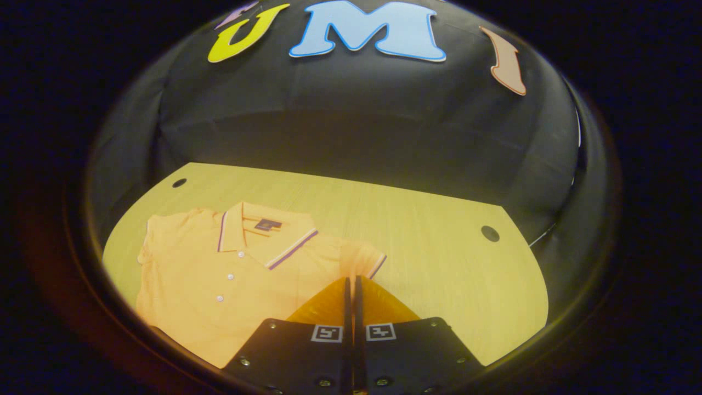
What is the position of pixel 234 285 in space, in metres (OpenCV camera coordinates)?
(-0.145, 0.117, 0.158)

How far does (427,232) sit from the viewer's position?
280mm

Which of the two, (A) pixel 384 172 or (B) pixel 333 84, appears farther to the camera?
(A) pixel 384 172

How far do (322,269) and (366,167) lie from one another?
0.921 feet

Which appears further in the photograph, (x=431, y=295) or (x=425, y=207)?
(x=425, y=207)

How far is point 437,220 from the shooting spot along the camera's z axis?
0.31 metres

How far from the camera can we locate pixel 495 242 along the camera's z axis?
25.6cm

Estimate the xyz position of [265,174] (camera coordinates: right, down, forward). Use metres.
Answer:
(-0.215, -0.080, 0.398)

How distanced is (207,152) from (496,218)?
0.89 meters

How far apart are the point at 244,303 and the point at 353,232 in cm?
19.7

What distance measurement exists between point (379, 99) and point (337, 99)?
0.292 ft

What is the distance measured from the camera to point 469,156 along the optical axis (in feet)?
1.13

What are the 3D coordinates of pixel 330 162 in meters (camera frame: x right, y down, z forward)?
(-0.050, -0.107, 0.406)

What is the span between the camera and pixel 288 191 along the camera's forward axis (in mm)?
347

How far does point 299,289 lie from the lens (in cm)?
17.9

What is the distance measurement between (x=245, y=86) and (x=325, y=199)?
16.29 inches

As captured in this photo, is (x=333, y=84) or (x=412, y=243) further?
(x=333, y=84)

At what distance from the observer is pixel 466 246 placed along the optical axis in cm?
25.2

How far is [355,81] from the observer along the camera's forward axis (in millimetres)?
286

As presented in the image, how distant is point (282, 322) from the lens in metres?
0.06

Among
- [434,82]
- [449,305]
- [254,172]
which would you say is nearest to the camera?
[449,305]

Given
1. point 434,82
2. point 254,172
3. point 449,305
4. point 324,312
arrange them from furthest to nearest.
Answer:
point 254,172
point 434,82
point 449,305
point 324,312

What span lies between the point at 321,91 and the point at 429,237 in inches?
15.65
